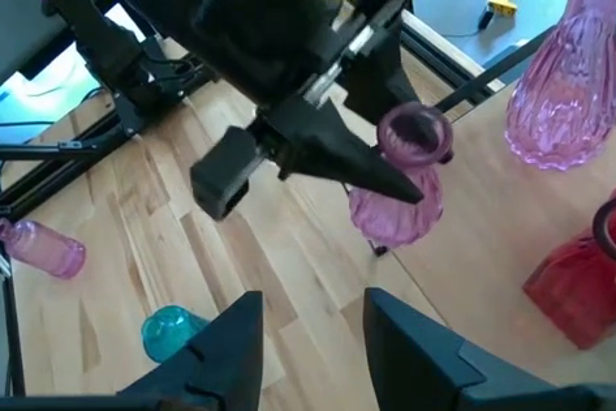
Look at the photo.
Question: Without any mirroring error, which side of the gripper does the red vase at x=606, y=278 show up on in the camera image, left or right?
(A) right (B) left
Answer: A

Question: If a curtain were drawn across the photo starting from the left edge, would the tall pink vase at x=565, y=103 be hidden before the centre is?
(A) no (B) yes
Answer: A

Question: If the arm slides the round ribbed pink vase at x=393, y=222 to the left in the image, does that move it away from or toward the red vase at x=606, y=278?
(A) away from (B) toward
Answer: A

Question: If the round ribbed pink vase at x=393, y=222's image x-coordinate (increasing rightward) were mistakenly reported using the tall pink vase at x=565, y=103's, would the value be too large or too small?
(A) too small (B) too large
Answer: B

